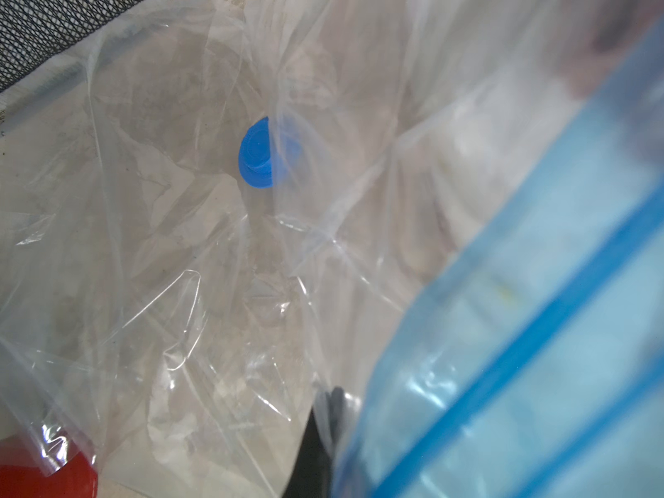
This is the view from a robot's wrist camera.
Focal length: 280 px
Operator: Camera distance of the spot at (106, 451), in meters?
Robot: 0.243 meters
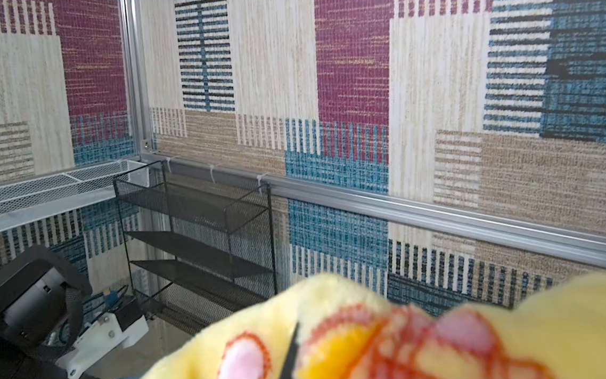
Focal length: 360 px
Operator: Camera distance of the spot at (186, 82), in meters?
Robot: 0.797 meters
